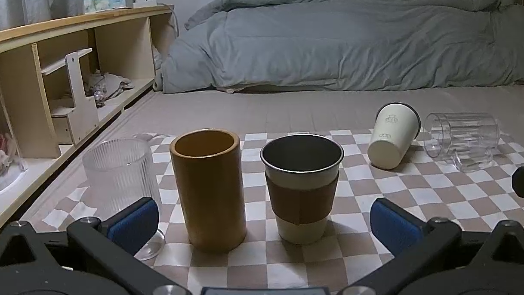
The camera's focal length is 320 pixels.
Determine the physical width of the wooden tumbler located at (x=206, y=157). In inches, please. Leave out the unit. 2.6
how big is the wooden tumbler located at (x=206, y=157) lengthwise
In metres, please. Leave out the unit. 0.136
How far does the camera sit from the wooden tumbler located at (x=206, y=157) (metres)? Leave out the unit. 0.287
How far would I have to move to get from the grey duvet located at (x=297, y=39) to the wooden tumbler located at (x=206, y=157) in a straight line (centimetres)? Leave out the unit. 95.5
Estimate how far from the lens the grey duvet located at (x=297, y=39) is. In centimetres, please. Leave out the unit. 115.9
